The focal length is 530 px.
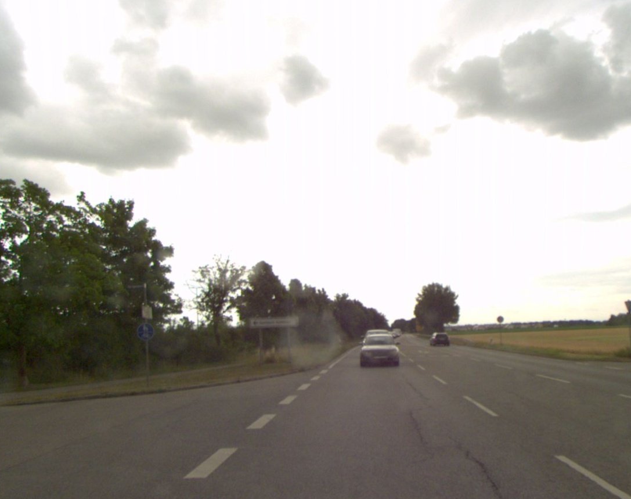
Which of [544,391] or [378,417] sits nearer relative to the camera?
[378,417]

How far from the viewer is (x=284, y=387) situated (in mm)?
16145

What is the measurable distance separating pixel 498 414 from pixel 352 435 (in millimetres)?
3203

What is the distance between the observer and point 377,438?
7725 millimetres

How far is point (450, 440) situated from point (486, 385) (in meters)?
7.90

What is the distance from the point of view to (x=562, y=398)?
11426 millimetres

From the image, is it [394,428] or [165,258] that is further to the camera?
[165,258]

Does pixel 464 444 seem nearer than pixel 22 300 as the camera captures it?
Yes

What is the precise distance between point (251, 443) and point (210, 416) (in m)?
3.48

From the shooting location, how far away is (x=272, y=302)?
2147 inches

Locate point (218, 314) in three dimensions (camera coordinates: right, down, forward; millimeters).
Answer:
(-7385, 5198, 41837)

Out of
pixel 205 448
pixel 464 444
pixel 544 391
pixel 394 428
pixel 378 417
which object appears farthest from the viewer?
pixel 544 391

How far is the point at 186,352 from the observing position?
35.3m

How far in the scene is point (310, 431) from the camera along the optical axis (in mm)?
8561

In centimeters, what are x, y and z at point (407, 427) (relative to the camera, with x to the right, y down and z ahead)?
(158, 301, 848)

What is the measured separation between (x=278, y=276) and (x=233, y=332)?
11245mm

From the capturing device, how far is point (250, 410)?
11.4m

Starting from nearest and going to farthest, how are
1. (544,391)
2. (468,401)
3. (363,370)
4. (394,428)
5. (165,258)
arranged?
1. (394,428)
2. (468,401)
3. (544,391)
4. (363,370)
5. (165,258)

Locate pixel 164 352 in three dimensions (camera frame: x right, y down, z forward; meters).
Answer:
(-9.50, 6.71, 34.19)

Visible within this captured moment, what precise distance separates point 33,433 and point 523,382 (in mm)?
12848

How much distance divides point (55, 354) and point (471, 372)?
20.6 meters

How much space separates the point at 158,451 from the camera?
7.78m

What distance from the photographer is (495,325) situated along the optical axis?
44.6 metres
